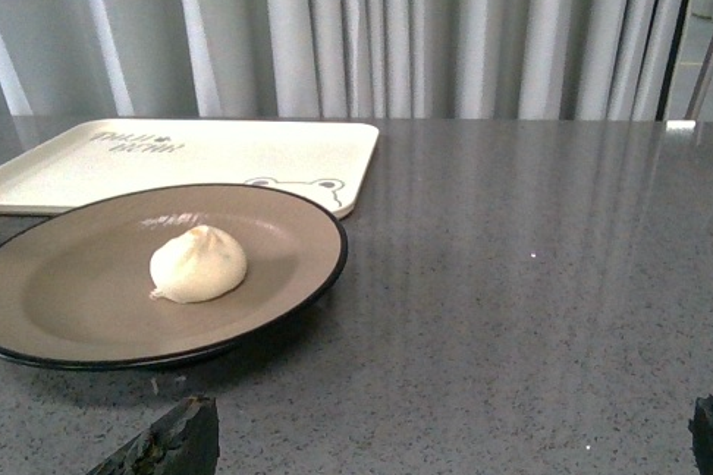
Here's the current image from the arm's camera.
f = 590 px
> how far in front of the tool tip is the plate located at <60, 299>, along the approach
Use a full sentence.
Measured along the approach axis, the fingertips are short of the plate located at <60, 299> by 22.3 centimetres.
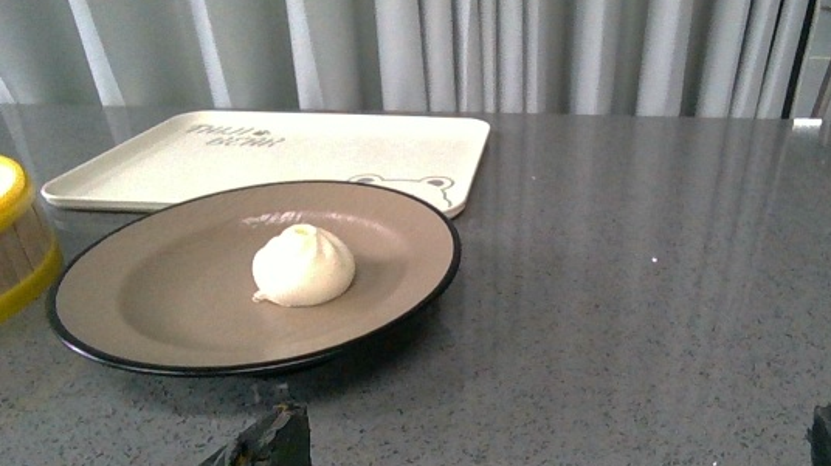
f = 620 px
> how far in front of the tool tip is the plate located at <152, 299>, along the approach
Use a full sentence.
Measured along the approach axis, the fingertips are short of the plate located at <152, 299> by 22.5 centimetres.
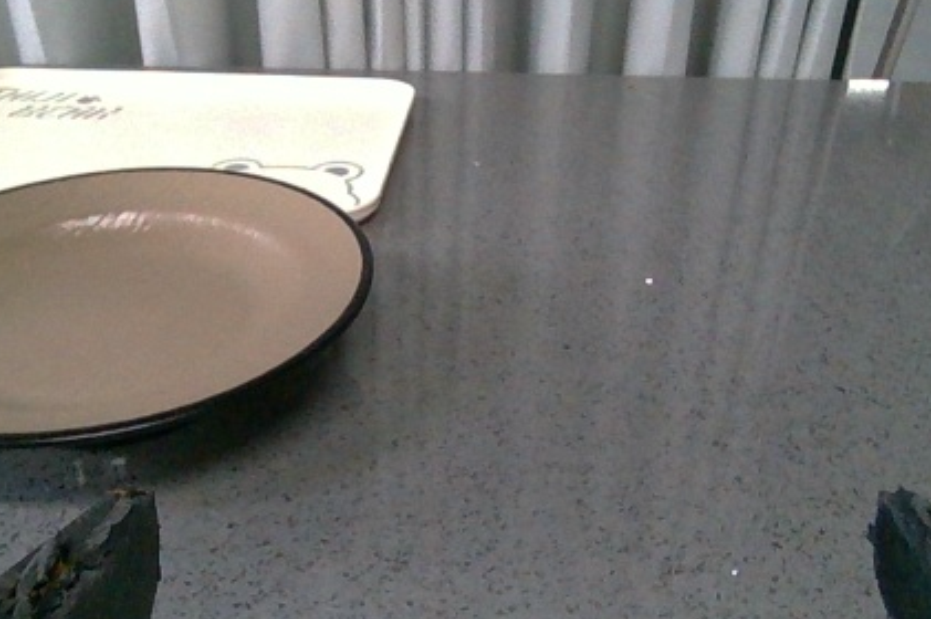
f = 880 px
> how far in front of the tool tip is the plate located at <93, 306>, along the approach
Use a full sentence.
Measured along the approach axis, the fingertips are short of the plate located at <93, 306> by 26.6 centimetres.
